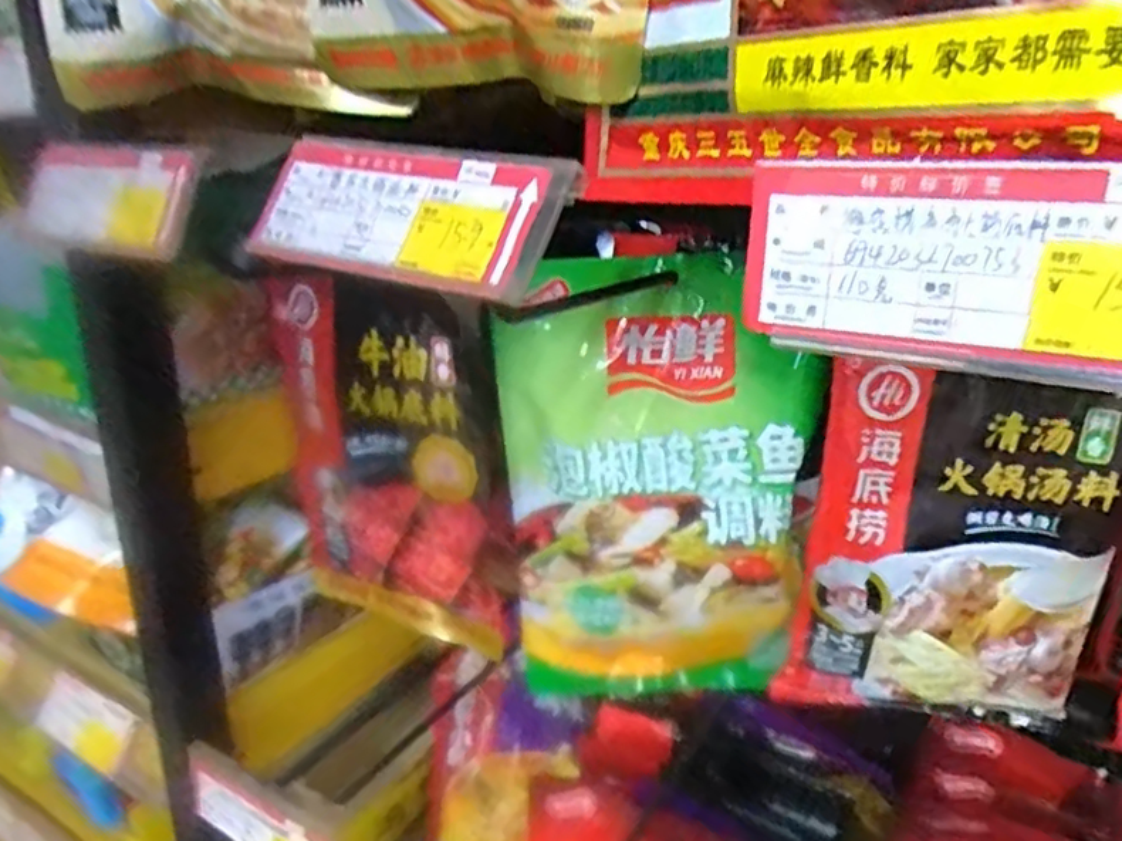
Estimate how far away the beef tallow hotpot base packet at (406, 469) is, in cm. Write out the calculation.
Opposite edges: (370, 280), (429, 636)
True size ≈ 20.5 cm
Size in pixels = √((429 - 370)² + (636 - 280)²) = 361 px
Focal length ≈ 800 px
Depth = focal length × true size / size in pixels = 800 × 20.5 / 361 = 45.4 cm
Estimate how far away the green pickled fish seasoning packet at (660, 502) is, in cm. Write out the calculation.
Opposite edges: (652, 255), (652, 693)
True size ≈ 23.7 cm
Size in pixels = 693 - 255 = 438 px
Depth = focal length × true size / size in pixels = 800 × 23.7 / 438 = 43.3 cm
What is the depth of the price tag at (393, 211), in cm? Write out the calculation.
Opposite edges: (274, 183), (552, 234)
True size ≈ 7.9 cm
Size in pixels = √((552 - 274)² + (234 - 183)²) = 283 px
Depth = focal length × true size / size in pixels = 800 × 7.9 / 283 = 22.3 cm
